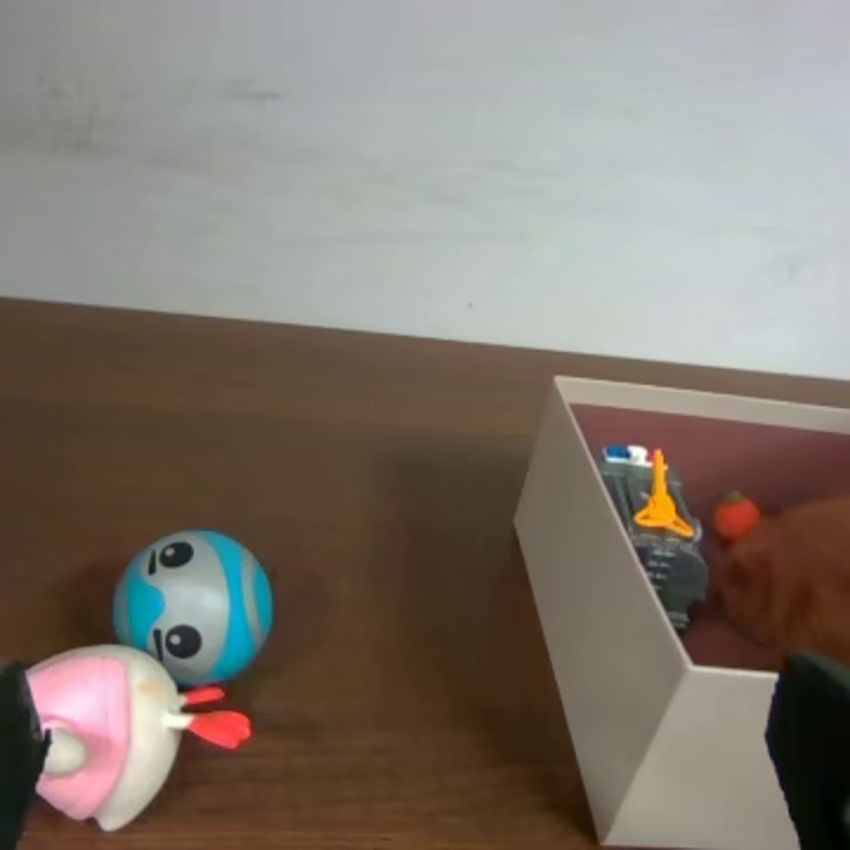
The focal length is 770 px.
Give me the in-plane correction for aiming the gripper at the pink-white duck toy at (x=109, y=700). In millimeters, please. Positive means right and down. (-92, +106)
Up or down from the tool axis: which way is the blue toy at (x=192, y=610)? down
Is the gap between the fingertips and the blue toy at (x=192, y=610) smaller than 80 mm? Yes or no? No
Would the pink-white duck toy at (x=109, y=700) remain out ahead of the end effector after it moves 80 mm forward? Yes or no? Yes
